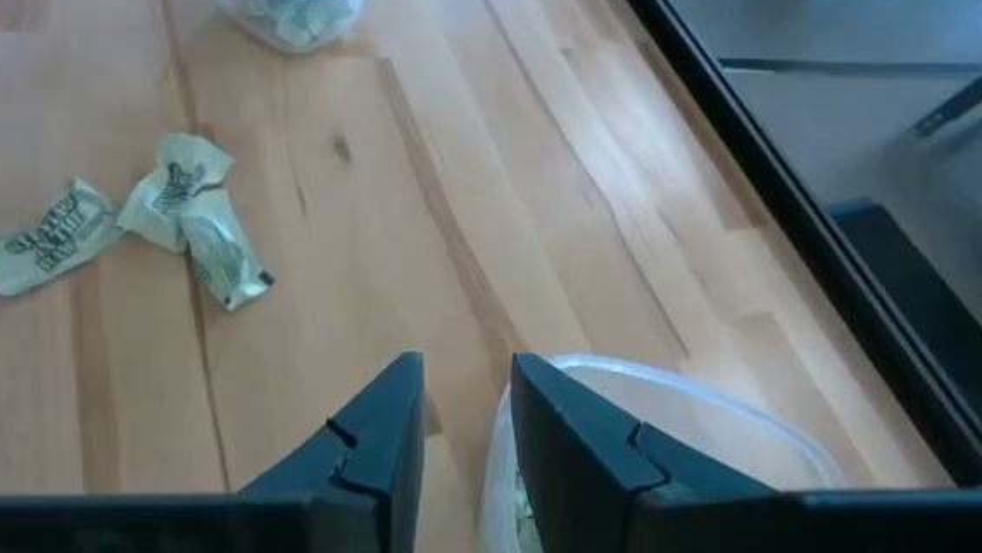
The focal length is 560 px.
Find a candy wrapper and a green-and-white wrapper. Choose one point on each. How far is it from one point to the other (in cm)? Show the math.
Candy wrapper: pixel (232, 273), depth ≈ 23.4 cm
Green-and-white wrapper: pixel (21, 258), depth ≈ 21.3 cm
Gap across the image ≈ 7.4 cm
Depth gap = 23.4 − 21.3 = 2.1 cm
Distance = √(gap across the image² + depth gap²) = √(7.4² + 2.1²) = 7.7 cm
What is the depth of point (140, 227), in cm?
23.4
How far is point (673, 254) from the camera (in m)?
0.32
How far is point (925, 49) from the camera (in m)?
2.71
